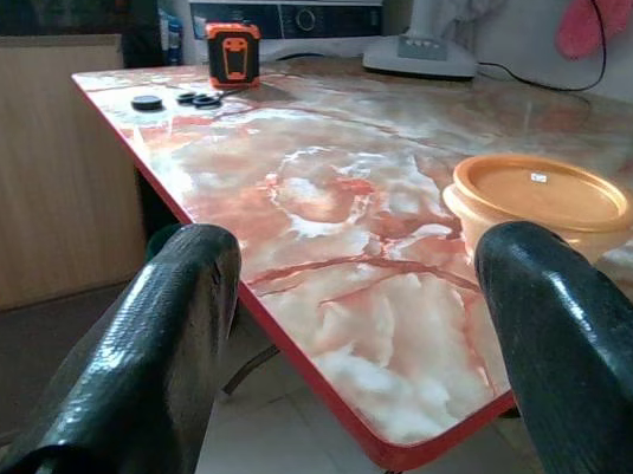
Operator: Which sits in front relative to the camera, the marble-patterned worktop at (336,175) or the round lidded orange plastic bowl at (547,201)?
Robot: The round lidded orange plastic bowl.
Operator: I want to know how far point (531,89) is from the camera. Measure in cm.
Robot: Around 87.8cm.
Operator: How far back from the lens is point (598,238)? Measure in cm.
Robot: Around 28.7cm.
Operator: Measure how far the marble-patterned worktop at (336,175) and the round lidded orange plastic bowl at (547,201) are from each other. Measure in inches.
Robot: Around 7.9in.
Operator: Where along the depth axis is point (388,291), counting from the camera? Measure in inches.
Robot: Around 12.4in.
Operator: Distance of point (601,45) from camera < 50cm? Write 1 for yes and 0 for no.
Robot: 0
